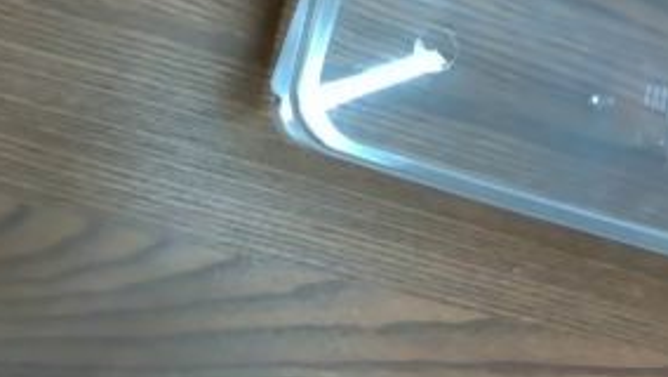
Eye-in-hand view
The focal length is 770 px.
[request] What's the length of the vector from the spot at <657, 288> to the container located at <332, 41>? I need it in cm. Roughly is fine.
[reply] Close to 19 centimetres.
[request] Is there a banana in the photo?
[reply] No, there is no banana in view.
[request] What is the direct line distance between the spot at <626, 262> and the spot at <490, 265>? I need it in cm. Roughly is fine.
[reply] My estimate is 7 centimetres.
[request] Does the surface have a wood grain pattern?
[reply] Yes, the surface shows a wood grain pattern.
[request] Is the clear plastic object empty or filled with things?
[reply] It looks empty.
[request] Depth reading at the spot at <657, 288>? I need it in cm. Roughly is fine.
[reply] That's 38 centimetres.
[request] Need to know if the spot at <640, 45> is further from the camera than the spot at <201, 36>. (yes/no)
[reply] Yes.
